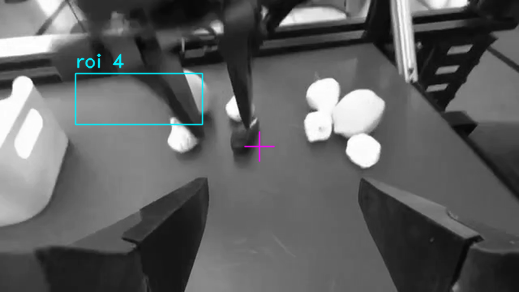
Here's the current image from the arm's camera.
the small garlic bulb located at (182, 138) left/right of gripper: left
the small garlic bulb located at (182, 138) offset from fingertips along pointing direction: 18.1 centimetres
